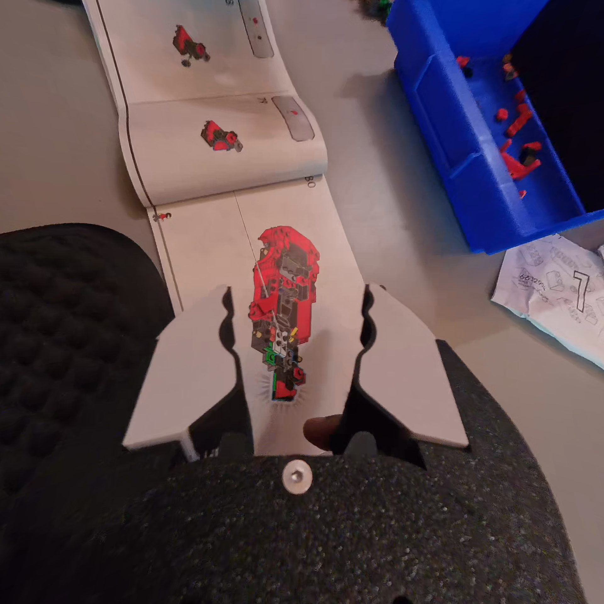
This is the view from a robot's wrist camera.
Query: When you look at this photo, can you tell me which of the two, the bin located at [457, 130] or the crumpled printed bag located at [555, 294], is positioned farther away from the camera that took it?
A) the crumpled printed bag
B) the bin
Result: A
